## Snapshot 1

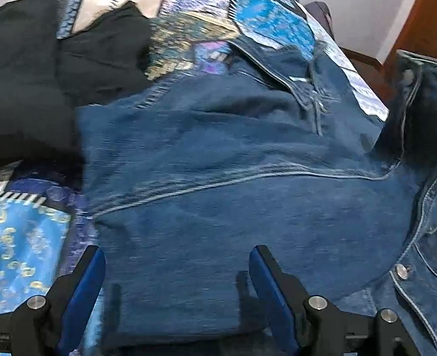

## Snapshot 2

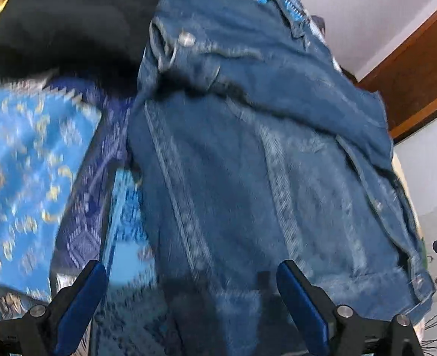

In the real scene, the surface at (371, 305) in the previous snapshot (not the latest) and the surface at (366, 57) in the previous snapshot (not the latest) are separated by two hundred twenty-seven centimetres, point to point.
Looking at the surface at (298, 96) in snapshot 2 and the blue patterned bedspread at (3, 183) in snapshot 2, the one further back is the surface at (298, 96) in snapshot 2.
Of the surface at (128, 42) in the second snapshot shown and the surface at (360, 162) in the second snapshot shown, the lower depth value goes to the surface at (128, 42) in the second snapshot shown.
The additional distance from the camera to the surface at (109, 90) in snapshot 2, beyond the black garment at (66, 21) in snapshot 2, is eight centimetres.
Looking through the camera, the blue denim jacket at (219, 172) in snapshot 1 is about twenty centimetres away.
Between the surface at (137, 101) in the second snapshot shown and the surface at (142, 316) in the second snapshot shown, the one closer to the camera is the surface at (142, 316) in the second snapshot shown.
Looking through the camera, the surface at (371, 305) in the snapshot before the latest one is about fourteen centimetres away.
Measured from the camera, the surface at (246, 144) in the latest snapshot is eighteen centimetres away.
